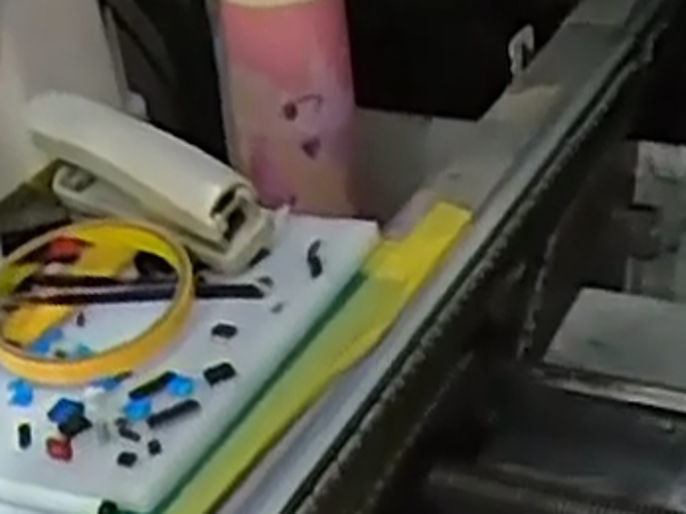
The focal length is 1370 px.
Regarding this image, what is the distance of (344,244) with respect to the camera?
572 millimetres

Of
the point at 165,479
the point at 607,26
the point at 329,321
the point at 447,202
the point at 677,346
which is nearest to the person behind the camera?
the point at 165,479

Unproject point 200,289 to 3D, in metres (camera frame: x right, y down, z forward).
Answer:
(-0.057, 0.013, 0.550)

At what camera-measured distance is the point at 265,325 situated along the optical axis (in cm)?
52.7

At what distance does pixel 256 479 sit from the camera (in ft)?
1.57

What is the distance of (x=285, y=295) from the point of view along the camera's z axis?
544 mm

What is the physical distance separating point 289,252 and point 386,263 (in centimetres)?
4.1

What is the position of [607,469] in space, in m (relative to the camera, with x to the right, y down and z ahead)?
(0.122, 0.098, 0.629)

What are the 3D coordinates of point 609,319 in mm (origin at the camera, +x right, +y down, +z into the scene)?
(140, 33, 718)

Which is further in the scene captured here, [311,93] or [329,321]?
[311,93]

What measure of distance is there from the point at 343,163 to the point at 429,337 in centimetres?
19.7

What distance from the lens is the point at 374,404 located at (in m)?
0.52

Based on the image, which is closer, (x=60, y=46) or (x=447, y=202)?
(x=447, y=202)

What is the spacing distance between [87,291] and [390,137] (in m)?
0.31

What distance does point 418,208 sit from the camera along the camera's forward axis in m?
0.61

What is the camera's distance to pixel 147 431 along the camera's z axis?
18.92 inches

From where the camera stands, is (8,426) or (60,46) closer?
(8,426)

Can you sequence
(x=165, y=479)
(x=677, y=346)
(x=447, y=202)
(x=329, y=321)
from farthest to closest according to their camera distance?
(x=677, y=346)
(x=447, y=202)
(x=329, y=321)
(x=165, y=479)

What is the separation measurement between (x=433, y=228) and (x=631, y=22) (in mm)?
257

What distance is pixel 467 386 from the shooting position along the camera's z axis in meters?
0.61

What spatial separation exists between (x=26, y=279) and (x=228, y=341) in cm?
9.7

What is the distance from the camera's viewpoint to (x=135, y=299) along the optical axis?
54.8 cm

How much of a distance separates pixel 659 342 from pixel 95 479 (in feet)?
1.10
